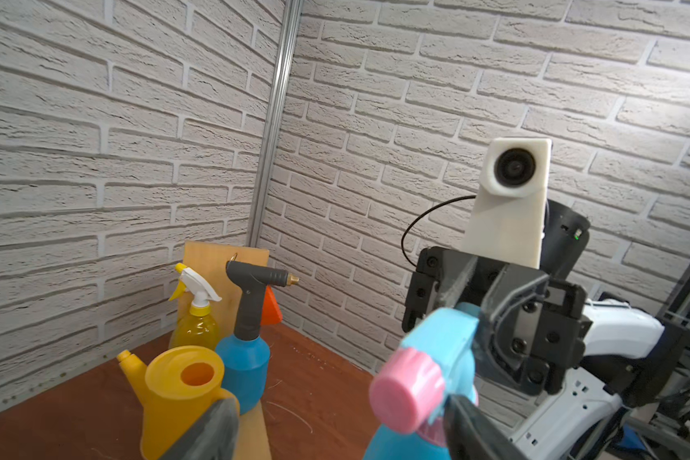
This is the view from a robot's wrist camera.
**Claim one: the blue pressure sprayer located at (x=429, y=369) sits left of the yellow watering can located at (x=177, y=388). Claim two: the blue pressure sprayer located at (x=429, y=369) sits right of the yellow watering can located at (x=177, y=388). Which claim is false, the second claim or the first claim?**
The first claim.

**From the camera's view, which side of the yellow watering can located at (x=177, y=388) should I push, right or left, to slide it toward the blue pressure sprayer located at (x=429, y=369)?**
Left.

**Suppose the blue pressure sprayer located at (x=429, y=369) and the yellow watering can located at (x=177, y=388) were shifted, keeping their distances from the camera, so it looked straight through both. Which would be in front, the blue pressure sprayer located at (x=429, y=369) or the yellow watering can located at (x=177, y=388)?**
The blue pressure sprayer.

